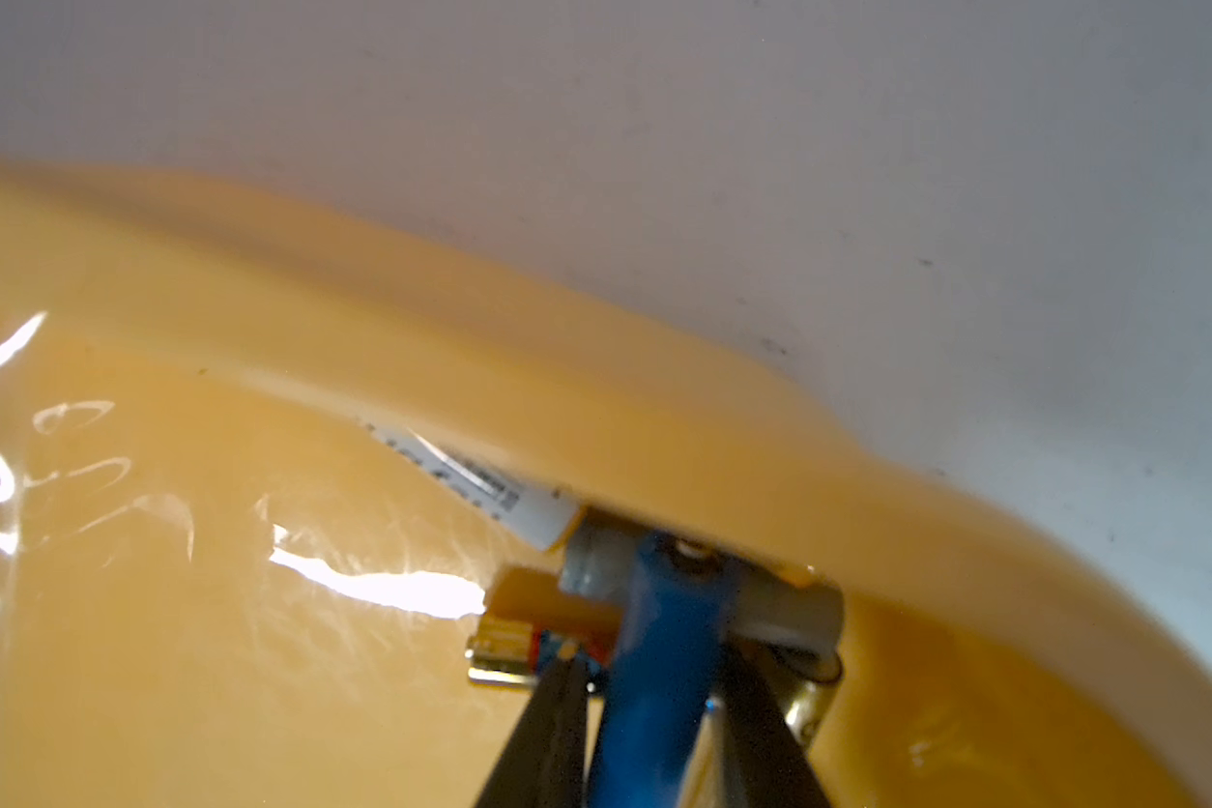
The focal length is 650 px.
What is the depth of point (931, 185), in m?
0.091
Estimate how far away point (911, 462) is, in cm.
10.1
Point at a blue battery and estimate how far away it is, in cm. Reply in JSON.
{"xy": [683, 584], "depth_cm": 8.2}
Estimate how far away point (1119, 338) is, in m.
0.097
